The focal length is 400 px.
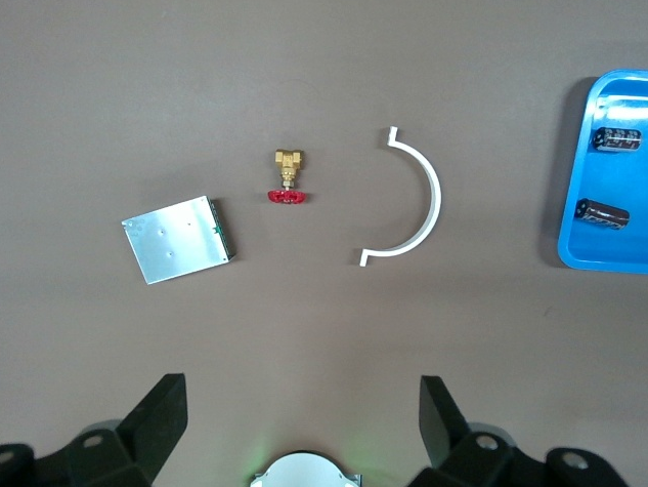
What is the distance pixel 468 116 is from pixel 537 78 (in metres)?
0.103

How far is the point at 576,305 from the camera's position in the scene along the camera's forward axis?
597 mm

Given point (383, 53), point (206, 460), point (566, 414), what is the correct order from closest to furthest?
point (383, 53) → point (566, 414) → point (206, 460)

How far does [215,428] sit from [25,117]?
561 millimetres

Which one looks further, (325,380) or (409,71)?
(325,380)

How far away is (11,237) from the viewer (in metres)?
0.611

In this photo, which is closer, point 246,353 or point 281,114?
point 281,114

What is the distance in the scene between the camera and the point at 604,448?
648mm

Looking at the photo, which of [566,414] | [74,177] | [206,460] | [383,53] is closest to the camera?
[383,53]

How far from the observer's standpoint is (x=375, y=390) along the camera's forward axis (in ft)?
2.108

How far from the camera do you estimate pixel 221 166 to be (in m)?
0.576

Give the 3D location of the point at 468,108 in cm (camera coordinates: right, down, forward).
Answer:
(19.9, -18.6, 54.3)

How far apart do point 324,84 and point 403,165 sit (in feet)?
0.516

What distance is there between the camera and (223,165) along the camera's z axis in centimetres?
57.6

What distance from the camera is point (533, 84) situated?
53.3 cm

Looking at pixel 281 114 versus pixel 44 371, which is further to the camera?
pixel 44 371

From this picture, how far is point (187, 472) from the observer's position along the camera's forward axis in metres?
0.692

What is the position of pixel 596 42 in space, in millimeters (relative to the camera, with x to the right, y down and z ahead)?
(359, -265, 519)

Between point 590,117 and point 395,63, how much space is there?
0.862 feet

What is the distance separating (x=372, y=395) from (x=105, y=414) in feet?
1.491

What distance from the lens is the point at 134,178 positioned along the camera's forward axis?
0.585 m

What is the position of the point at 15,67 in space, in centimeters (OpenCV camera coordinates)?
(-43.1, -24.6, 55.8)

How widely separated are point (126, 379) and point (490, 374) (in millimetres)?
598
